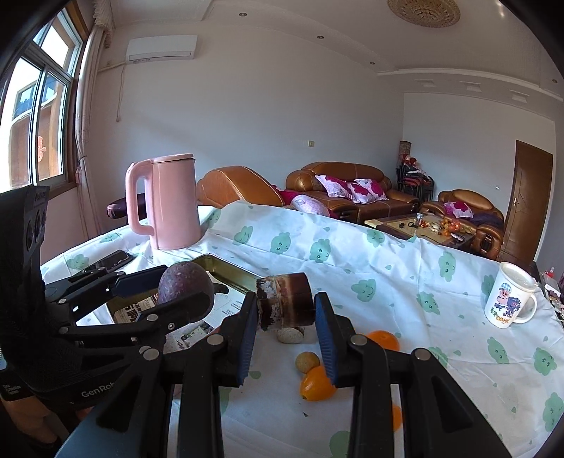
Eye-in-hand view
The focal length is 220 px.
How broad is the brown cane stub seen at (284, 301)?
about 3.0 cm
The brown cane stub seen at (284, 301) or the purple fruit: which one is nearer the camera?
the brown cane stub
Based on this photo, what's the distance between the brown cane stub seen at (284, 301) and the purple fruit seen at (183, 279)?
about 8.2 cm
